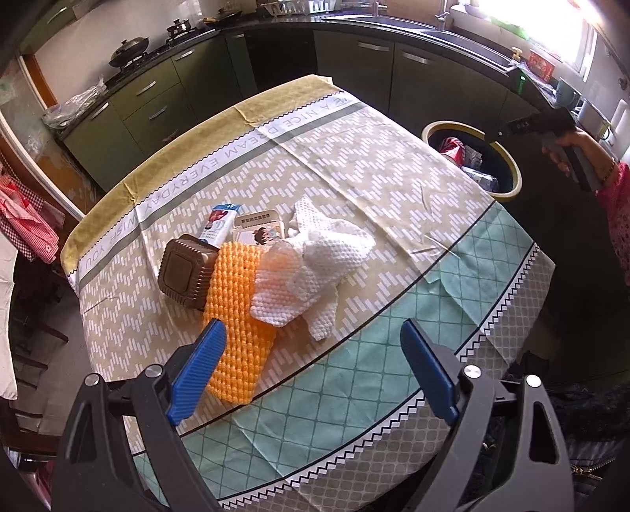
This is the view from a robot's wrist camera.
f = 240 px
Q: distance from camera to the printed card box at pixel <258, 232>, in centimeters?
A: Depth: 24.5 centimeters.
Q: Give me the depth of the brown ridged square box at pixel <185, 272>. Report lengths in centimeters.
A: Its depth is about 20.4 centimeters.
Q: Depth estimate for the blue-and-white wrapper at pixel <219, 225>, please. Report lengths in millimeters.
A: About 247 millimeters from the camera.
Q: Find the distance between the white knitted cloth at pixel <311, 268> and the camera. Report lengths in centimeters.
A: The white knitted cloth at pixel <311, 268> sits about 18.1 centimeters away.
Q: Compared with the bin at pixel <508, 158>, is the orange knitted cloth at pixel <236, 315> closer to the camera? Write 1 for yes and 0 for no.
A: 1
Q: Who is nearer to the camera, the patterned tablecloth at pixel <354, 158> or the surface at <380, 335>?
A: The surface at <380, 335> is nearer the lens.
